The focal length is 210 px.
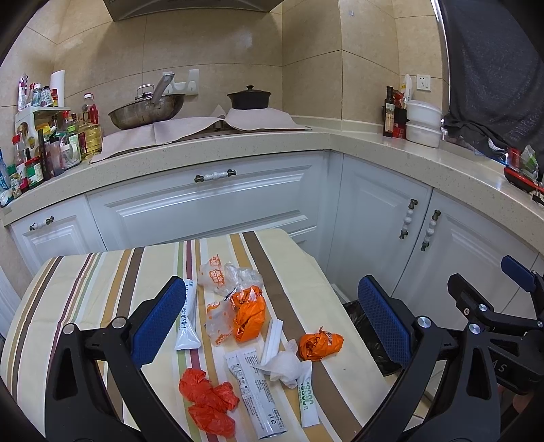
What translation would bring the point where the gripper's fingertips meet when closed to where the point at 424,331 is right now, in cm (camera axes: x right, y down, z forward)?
(5.9, 0.9, -7.4)

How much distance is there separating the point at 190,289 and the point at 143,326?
277 millimetres

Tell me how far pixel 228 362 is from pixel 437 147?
3.528ft

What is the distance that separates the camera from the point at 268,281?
1.249ft

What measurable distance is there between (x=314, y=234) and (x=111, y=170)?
2.586 feet

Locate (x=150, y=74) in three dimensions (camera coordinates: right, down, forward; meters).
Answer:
(-0.624, -0.739, 0.740)

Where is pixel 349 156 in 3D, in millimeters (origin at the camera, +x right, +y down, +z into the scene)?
(259, -217, 662)

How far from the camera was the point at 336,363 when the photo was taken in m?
0.23

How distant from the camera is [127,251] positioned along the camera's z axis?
1.467 ft

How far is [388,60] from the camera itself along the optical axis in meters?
0.73

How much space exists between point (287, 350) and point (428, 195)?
485 millimetres

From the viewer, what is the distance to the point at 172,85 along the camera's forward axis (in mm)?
775

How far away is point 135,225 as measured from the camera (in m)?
0.53

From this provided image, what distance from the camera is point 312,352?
23.5 centimetres

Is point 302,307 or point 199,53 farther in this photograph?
point 199,53

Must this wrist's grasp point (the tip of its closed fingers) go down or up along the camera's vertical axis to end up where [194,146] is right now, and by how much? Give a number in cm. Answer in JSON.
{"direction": "up", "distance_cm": 22.9}

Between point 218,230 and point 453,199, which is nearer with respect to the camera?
point 453,199

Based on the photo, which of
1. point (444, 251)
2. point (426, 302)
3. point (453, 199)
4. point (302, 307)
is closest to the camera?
point (302, 307)

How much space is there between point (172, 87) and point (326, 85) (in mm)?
724

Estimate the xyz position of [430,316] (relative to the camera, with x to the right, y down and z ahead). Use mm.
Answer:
(481, 294, 456)

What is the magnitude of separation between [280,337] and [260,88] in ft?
3.98

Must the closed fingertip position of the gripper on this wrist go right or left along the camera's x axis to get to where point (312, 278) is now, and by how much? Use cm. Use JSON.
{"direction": "right", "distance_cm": 7.6}

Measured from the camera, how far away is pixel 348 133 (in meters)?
0.70

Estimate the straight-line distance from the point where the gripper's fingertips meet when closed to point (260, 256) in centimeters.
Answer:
32.2

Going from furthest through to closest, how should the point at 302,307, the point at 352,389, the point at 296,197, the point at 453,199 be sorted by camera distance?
1. the point at 296,197
2. the point at 453,199
3. the point at 302,307
4. the point at 352,389

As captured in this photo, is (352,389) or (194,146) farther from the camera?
(194,146)

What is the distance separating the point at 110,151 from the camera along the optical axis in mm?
468
